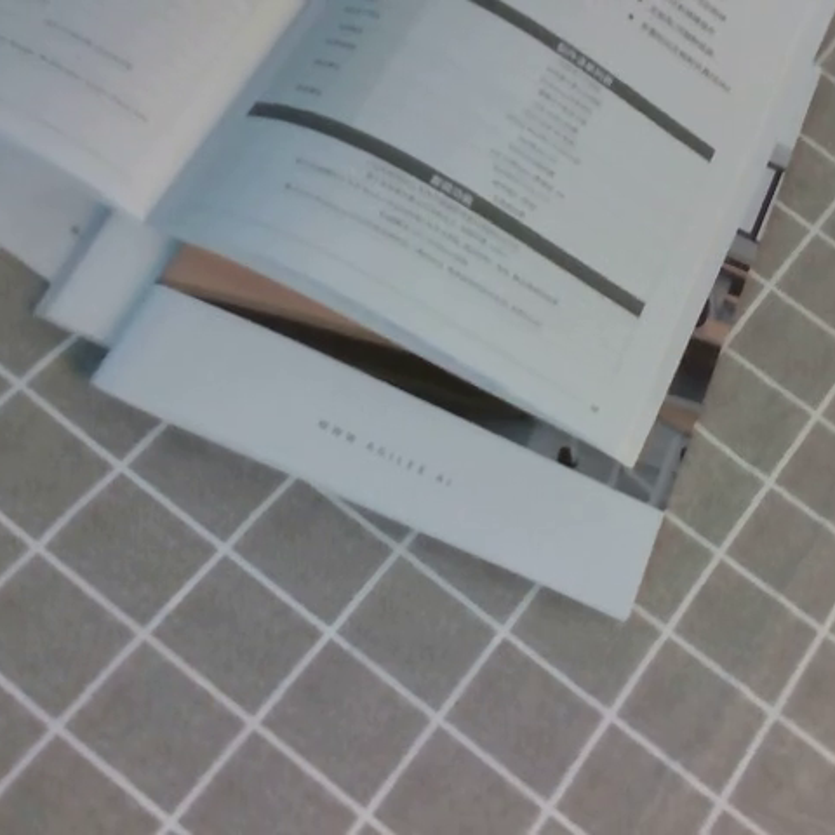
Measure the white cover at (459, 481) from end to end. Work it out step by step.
Actual span ≈ 21.1 cm
Endpoints: (126, 336), (646, 563)
Span in the image = √((646 − 126)² + (563 − 336)²) = 567 px
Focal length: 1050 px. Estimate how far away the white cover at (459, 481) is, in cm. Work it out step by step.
Distance = focal length × actual span / span in the image = 1050 × 21.1 / 567 = 39.1 cm
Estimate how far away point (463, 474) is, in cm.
39.7
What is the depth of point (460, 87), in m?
0.43
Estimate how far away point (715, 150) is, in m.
0.47
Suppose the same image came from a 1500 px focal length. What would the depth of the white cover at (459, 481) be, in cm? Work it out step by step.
Distance = focal length × actual span / span in the image = 1500 × 21.1 / 567 = 55.8 cm
